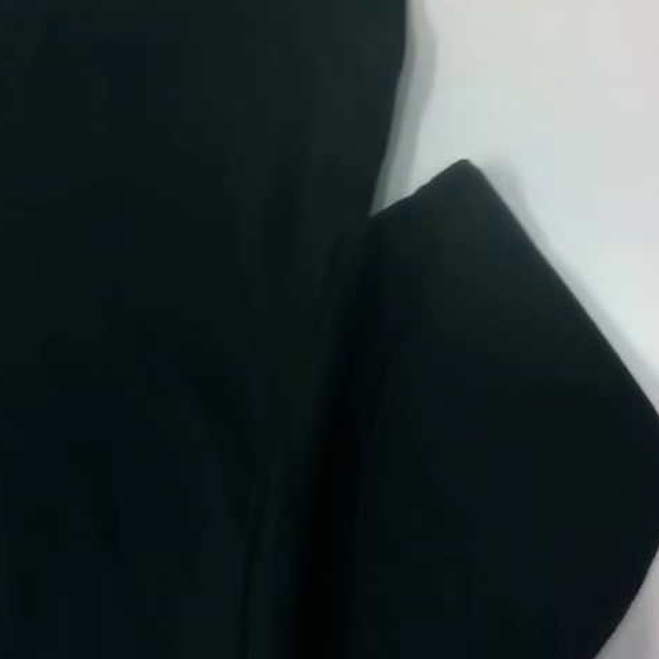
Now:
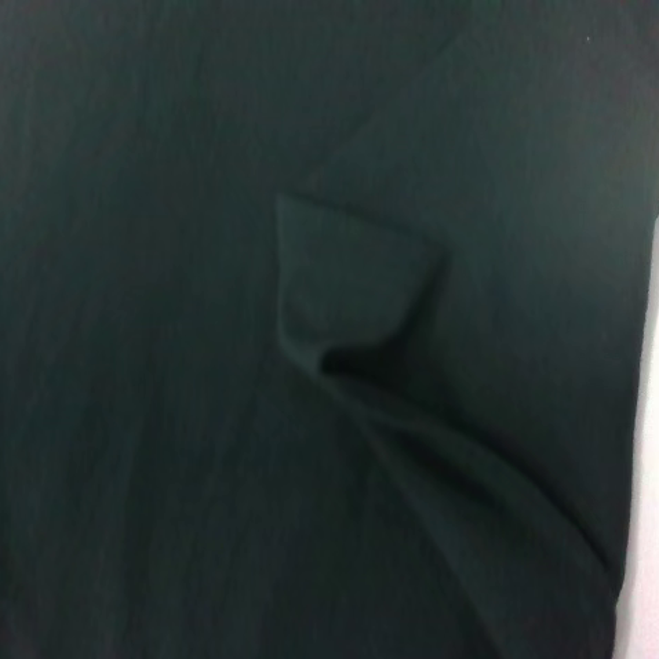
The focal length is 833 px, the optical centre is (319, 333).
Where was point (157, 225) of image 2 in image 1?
out of view
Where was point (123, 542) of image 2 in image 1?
out of view
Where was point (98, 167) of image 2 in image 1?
out of view
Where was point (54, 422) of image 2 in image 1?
out of view
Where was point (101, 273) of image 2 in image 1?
out of view
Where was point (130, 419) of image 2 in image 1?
out of view
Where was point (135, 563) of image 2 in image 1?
out of view
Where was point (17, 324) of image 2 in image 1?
out of view
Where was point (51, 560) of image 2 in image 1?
out of view
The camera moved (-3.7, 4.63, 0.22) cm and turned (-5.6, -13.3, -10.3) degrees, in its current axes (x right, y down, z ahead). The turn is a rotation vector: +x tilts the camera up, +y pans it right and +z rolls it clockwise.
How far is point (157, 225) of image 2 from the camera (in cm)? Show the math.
Same point in image 1: out of view, so can't triangulate
Depth ≈ 32.2 cm
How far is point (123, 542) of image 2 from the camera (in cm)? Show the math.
Same point in image 1: out of view, so can't triangulate
Depth ≈ 27.4 cm
